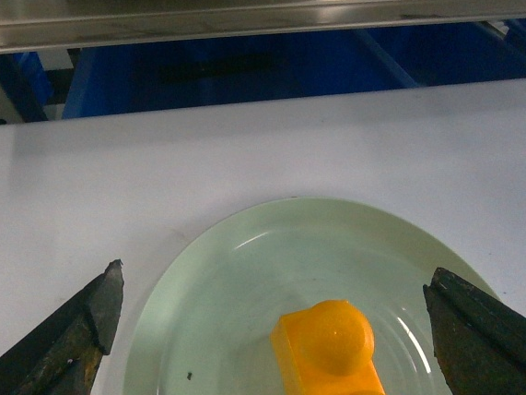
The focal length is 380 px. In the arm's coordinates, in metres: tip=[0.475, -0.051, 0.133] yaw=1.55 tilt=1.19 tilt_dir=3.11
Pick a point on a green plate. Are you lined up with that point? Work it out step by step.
Green plate: pixel (213, 297)
Where the gripper would land if it went straight down: (258, 373)
Gap right in the image: about -0.022 m
Gap up in the image: about 0.037 m
Image right, in the arm's axes = (cos(yaw), sin(yaw)) = (cos(1.55), sin(1.55)) = (0.021, 1.000)
Image up, in the arm's axes = (-sin(yaw), cos(yaw)) = (-1.000, 0.021)
Move = gap right * image right + gap up * image up = -0.022 * (0.021, 1.000) + 0.037 * (-1.000, 0.021) = (-0.037, -0.021) m
Goal = tip + move = (0.475, -0.051) + (-0.037, -0.021) = (0.438, -0.072) m
Distance to move = sqrt((-0.037)^2 + (-0.021)^2) = 0.043 m
Lined up (within 0.02 m)? 0.043 >= 0.02, so no
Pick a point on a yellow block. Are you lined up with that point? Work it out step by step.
Yellow block: pixel (333, 356)
Where the gripper would land if it went straight down: (258, 373)
Gap right in the image: about 0.023 m
Gap up in the image: about -0.007 m, ignoring height (the point only appears above the landing spot because of the viewpoint)
Image right, in the arm's axes = (cos(yaw), sin(yaw)) = (cos(1.55), sin(1.55)) = (0.021, 1.000)
Image up, in the arm's axes = (-sin(yaw), cos(yaw)) = (-1.000, 0.021)
Move = gap right * image right + gap up * image up = 0.023 * (0.021, 1.000) + (-0.007) * (-1.000, 0.021) = (0.007, 0.023) m
Goal = tip + move = (0.475, -0.051) + (0.007, 0.023) = (0.482, -0.028) m
Distance to move = sqrt(0.007^2 + 0.023^2) = 0.024 m
Lined up (within 0.02 m)? 0.024 >= 0.02, so no
